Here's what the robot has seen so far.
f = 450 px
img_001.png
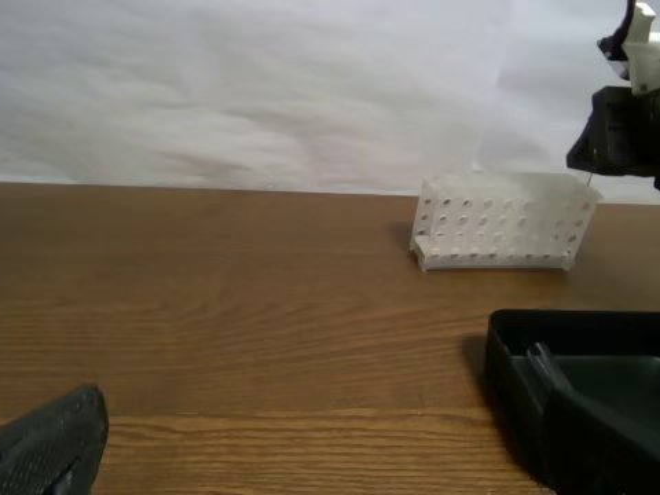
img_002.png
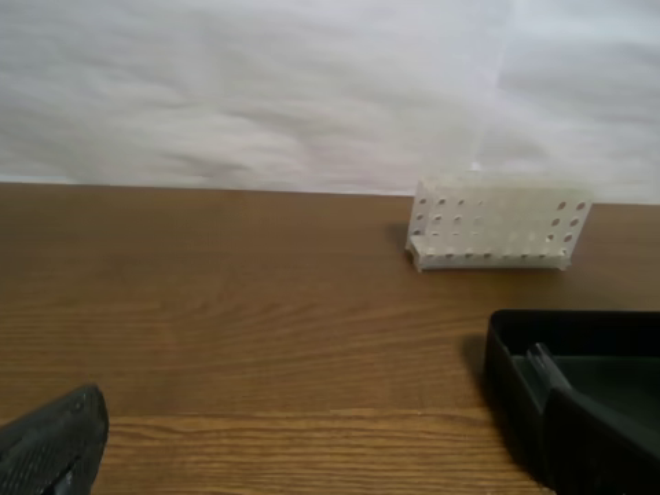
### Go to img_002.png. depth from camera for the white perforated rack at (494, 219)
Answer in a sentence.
The estimated depth of the white perforated rack at (494, 219) from the camera is 0.464 m.

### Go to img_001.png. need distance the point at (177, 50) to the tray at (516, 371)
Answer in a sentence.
The estimated distance from the tray at (516, 371) to the point at (177, 50) is 0.501 m.

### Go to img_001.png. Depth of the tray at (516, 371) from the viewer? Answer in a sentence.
In camera coordinates, the tray at (516, 371) has a depth of 0.299 m.

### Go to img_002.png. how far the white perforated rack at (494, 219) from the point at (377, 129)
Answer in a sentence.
A straight line from the white perforated rack at (494, 219) to the point at (377, 129) would be 0.217 m long.

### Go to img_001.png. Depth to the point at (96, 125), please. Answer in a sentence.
In camera coordinates, the point at (96, 125) has a depth of 0.567 m.

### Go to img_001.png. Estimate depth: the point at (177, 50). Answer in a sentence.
The camera sees the point at (177, 50) at a depth of 0.530 m.

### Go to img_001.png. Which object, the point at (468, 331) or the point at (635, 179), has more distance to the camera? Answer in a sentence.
When the point at (468, 331) and the point at (635, 179) are compared by camera distance, the farther is the point at (635, 179).

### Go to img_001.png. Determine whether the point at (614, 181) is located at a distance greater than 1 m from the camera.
no

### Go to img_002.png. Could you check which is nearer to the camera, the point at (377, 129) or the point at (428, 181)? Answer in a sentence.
In the depth comparison of the point at (377, 129) and the point at (428, 181), the closer one is the point at (428, 181).

